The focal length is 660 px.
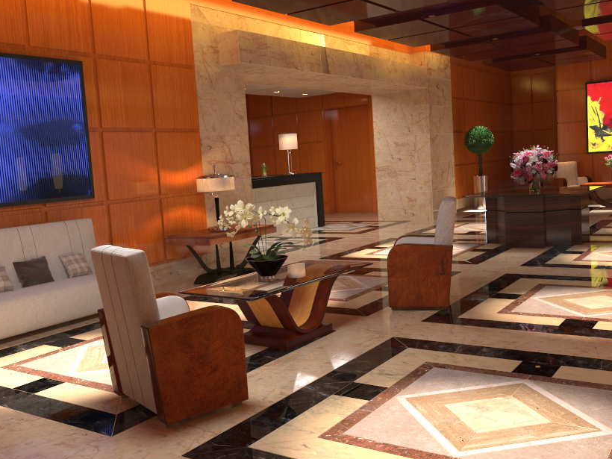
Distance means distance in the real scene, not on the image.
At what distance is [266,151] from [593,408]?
15.0 metres

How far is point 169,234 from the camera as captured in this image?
26.5 ft

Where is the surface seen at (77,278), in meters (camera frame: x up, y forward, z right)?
(-0.47, 6.31, -2.20)

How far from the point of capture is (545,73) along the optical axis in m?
19.1

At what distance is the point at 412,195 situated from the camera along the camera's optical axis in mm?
14245

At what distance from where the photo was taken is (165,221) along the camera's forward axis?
801 centimetres

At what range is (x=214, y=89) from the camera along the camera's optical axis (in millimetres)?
8821

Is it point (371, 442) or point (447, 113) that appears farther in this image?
point (447, 113)

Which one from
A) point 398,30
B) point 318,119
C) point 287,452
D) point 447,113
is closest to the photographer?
point 287,452

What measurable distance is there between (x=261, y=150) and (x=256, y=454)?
15204mm

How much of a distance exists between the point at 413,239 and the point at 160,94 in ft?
11.9

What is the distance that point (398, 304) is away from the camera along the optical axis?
5.85m

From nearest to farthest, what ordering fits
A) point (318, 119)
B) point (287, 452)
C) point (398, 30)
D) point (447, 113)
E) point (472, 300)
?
point (287, 452) < point (472, 300) < point (398, 30) < point (447, 113) < point (318, 119)

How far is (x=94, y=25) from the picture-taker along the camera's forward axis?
7.12 m

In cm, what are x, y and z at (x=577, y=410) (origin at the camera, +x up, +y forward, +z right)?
(-93, 346, 140)

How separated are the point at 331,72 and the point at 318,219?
13.0ft

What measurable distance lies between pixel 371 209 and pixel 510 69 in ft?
15.6

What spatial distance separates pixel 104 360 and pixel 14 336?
1.39 metres

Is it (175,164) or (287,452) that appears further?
(175,164)

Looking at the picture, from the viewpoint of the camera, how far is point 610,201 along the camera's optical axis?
15715 mm

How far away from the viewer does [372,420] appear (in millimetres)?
3472

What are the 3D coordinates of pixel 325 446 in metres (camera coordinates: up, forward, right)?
(-1.04, 3.19, 0.09)

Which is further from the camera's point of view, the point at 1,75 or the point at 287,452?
the point at 1,75
